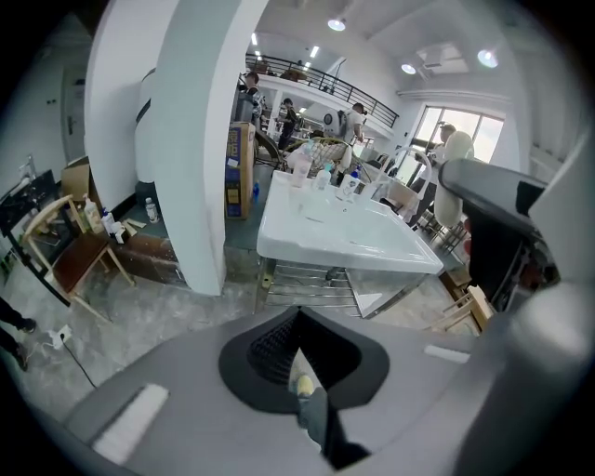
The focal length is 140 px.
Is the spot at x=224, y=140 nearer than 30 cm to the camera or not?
no

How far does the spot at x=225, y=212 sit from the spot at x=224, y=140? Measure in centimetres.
It's about 62.4 cm.

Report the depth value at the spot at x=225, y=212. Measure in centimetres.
Maybe 103.0 cm.

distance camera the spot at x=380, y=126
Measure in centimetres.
Approximately 520.4 cm.

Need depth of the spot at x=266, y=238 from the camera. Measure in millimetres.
261 mm or so.

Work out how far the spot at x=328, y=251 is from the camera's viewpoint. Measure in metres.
0.294 m from the camera.

